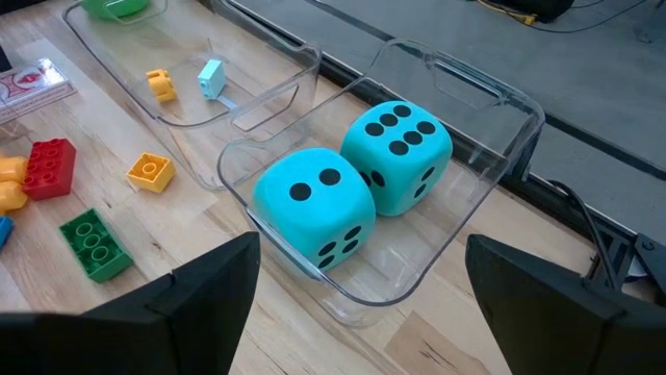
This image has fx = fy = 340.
Q: Which one, the yellow block at (13, 196) or the yellow-orange block at (151, 173), is not the rightmost of the two?
A: The yellow block.
Q: If the camera were level and pointing due south, would the yellow-orange block at (151, 173) be toward the east or west?
A: East.
